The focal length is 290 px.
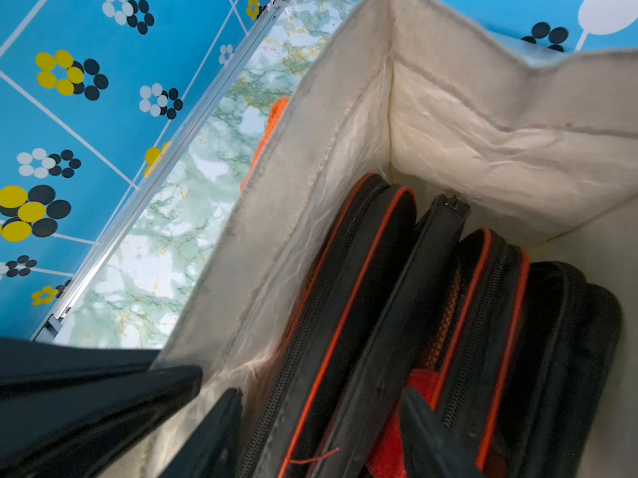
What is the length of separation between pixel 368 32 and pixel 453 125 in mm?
59

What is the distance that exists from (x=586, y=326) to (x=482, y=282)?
0.049 m

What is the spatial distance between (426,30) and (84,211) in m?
0.494

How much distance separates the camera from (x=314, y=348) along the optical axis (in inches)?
6.61

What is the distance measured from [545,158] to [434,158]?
5.9 centimetres

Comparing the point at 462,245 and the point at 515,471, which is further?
the point at 462,245

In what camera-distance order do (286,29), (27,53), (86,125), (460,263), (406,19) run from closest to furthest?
(406,19) → (460,263) → (27,53) → (86,125) → (286,29)

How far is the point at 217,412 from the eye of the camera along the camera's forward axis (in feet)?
0.263

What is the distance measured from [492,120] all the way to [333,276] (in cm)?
10.9

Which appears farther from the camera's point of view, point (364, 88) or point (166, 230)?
point (166, 230)

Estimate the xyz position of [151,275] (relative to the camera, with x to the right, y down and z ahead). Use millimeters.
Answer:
(-231, 47, 396)

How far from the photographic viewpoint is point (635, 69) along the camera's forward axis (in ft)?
0.298

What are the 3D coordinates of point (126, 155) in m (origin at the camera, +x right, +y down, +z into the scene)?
(-0.294, -0.119, 0.436)

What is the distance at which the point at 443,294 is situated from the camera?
7.28 inches

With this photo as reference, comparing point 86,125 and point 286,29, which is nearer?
point 86,125

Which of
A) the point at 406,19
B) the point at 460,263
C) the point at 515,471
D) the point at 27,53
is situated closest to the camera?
the point at 406,19

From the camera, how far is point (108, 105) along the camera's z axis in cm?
38.8

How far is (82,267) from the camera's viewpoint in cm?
44.3

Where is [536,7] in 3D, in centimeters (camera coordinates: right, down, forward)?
(26.2, -26.2, 35.7)

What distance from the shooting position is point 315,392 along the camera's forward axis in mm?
164

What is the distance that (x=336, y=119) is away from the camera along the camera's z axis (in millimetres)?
129

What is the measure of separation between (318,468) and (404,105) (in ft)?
0.602

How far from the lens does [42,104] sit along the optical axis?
331 millimetres
